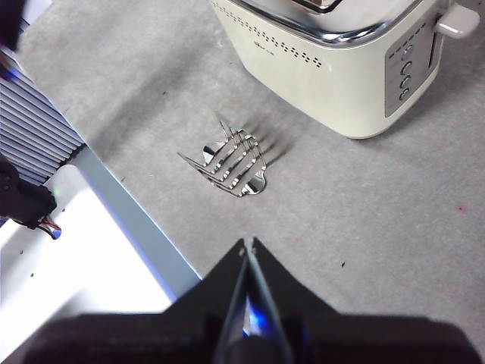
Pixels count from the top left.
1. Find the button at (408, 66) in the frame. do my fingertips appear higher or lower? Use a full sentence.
In the frame, the fingertips appear lower than the button at (408, 66).
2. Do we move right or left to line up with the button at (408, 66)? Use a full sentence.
Relative to the gripper, the button at (408, 66) is on the right.
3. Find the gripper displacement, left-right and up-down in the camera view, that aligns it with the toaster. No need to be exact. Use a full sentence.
Depth aside, aligning with the toaster needs a move of 0.09m to the right and 0.06m up.
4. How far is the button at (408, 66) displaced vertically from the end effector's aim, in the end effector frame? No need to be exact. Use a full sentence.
Looking through the wrist camera, the vertical separation between the gripper's forward line and the button at (408, 66) is 0.06m up.
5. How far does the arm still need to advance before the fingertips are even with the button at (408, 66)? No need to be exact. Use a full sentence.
For the fingertips to be even with the button at (408, 66), the arm must advance 0.23m.
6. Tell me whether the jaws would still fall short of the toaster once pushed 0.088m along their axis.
Yes
